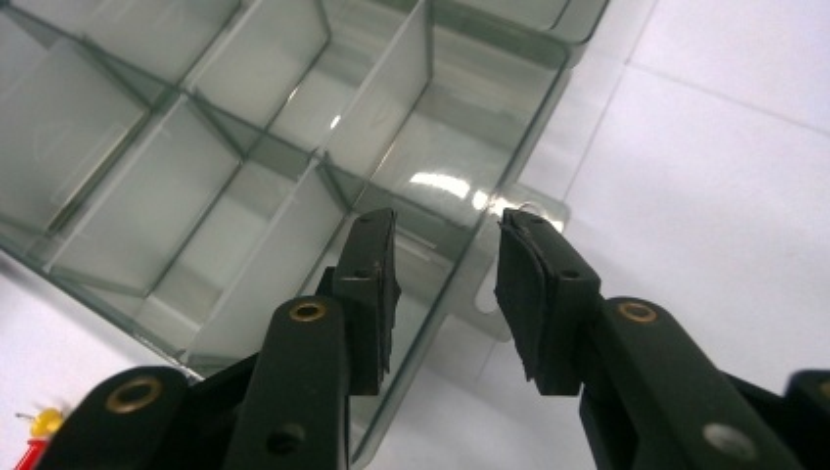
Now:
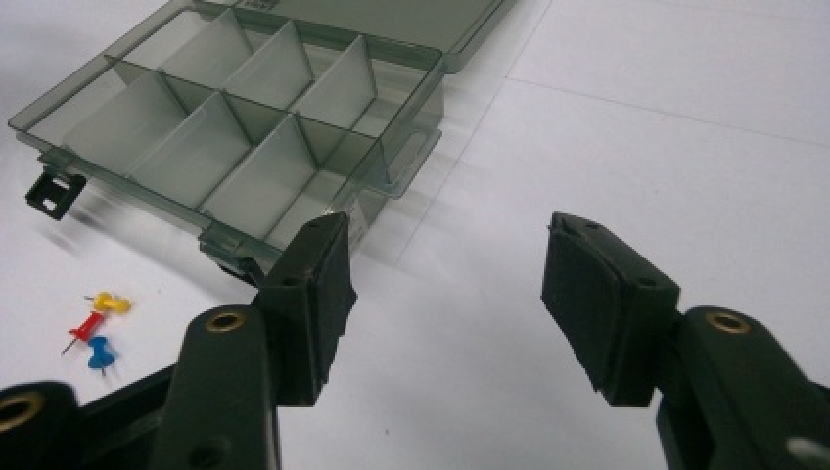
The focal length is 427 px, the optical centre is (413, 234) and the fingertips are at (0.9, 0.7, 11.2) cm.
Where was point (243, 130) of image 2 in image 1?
[231, 142]
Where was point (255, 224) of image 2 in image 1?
[277, 295]
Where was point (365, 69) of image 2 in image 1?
[422, 44]
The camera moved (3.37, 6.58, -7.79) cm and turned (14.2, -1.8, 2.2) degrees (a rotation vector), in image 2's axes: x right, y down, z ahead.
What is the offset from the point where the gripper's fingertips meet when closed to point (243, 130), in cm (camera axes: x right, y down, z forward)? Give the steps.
Match in image 1: (231, 142)
Lens distortion: small
Corrected for the turn = (231, 142) rotated by (-14.2, 1.8, -2.2) degrees = (249, 256)
Disparity in y = 256 - 130 = 126 px
Pixels from centre = 256 - 234 = 22 px
Depth = (focal length * move down - pixels from centre * move ahead) / disparity = (427 * 6.58 - 22 * (-7.79)) / 126 = (2809.66 - (-171.38)) / 126 = 2981.04 / 126 = 23.7 cm
Right of the camera = (x - centre x) * depth / focal length = (243 - 413) * 23.7 / 427 = -9.4 cm
Down from the camera = (y - centre y) * depth / focal length = (130 - 234) * 23.7 / 427 = -5.8 cm
Offset = (right, down, depth) - fingertips = (-9.4, -5.8, 23.7) - (0.9, 0.7, 11.2) = (-10.3, -6.5, 12.5) cm
Would closing now pinch that exact spot? no
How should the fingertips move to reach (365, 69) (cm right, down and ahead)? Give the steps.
Match in image 1: (422, 44)
Lens distortion: small
Corrected for the turn = (422, 44) rotated by (-14.2, 1.8, -2.2) degrees = (430, 160)
Disparity in y = 160 - 69 = 91 px
Pixels from centre = 160 - 234 = -74 px
Depth = (focal length * move down - pixels from centre * move ahead) / disparity = (427 * 6.58 - (-74) * (-7.79)) / 91 = (2809.66 - 576.46) / 91 = 2233.2 / 91 = 24.5 cm
Right of the camera = (x - centre x) * depth / focal length = (365 - 413) * 24.5 / 427 = -2.8 cm
Down from the camera = (y - centre y) * depth / focal length = (69 - 234) * 24.5 / 427 = -9.5 cm
Offset = (right, down, depth) - fingertips = (-2.8, -9.5, 24.5) - (0.9, 0.7, 11.2) = (-3.7, -10.2, 13.3) cm
Would closing now pinch that exact spot? no
